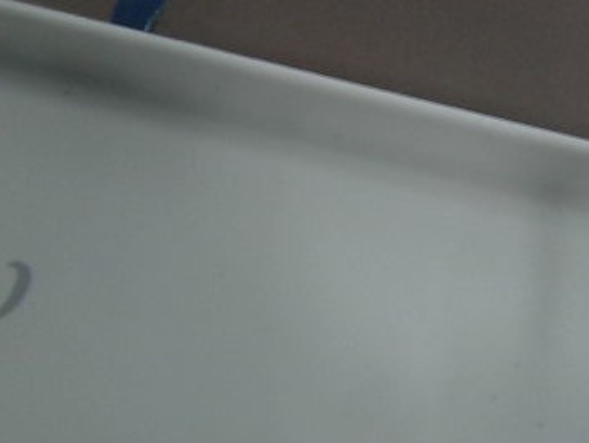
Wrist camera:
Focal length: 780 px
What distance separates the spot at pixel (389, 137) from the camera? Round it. 16 centimeters
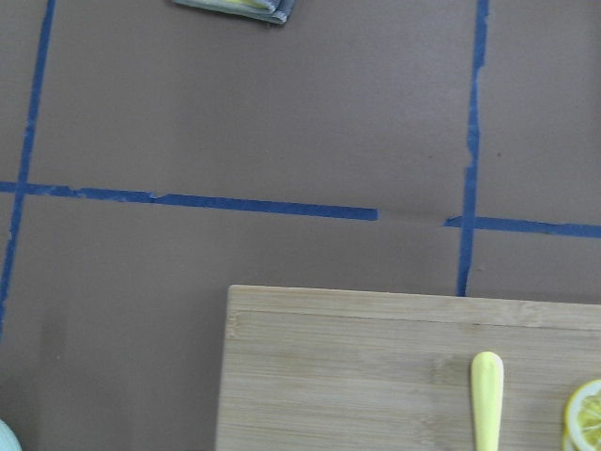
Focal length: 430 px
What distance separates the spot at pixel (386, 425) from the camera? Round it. 33 centimeters
